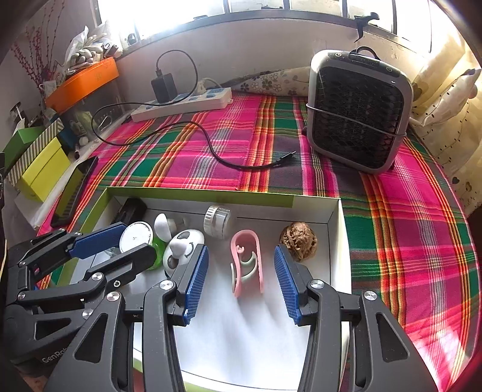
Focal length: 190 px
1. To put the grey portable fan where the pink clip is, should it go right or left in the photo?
left
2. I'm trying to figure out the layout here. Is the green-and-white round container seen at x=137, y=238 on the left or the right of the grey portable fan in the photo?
left
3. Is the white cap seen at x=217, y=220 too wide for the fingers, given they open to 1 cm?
yes
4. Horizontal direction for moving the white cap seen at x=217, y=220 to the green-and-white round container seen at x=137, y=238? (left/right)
left
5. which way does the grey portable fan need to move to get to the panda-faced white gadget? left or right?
left
